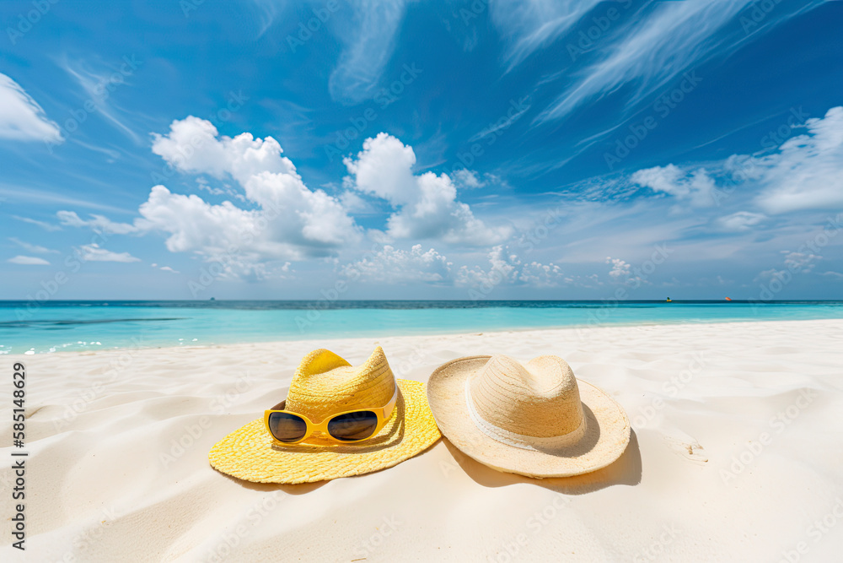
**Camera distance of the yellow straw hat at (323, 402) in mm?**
Approximately 539 mm.

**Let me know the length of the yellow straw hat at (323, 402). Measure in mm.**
Approximately 327 mm.

